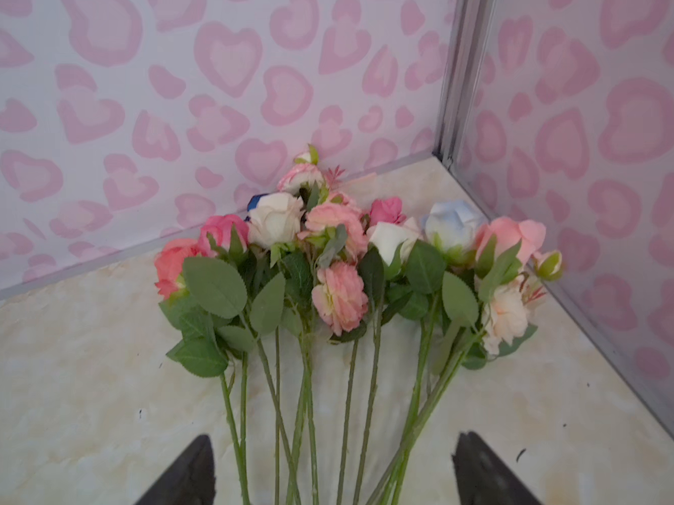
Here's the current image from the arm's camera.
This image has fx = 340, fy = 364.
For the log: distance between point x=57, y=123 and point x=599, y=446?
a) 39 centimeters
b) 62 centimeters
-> b
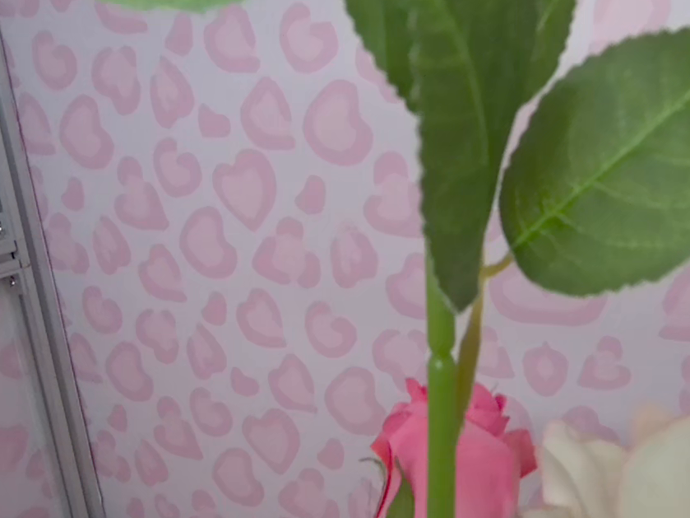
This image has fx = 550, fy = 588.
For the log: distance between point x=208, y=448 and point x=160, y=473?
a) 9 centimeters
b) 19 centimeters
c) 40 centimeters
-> a
